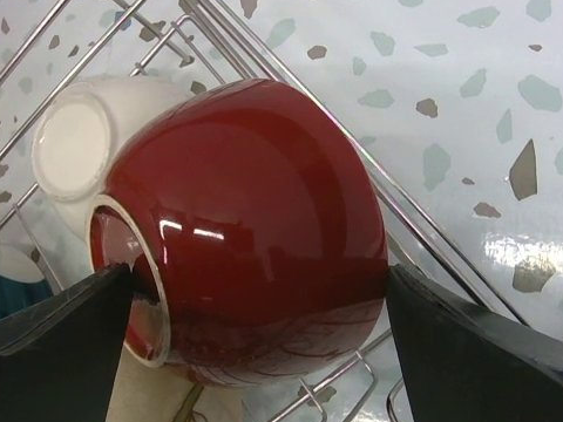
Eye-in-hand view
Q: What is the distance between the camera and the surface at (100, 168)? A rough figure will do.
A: about 21 centimetres
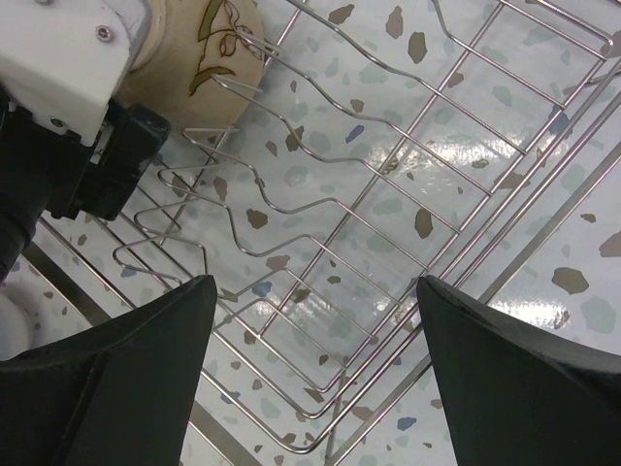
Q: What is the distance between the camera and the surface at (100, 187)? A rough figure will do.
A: about 22 centimetres
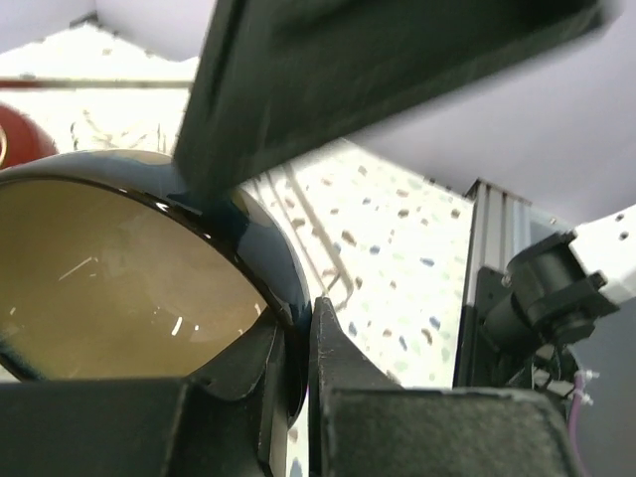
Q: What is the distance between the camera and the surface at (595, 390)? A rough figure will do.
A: about 45 centimetres
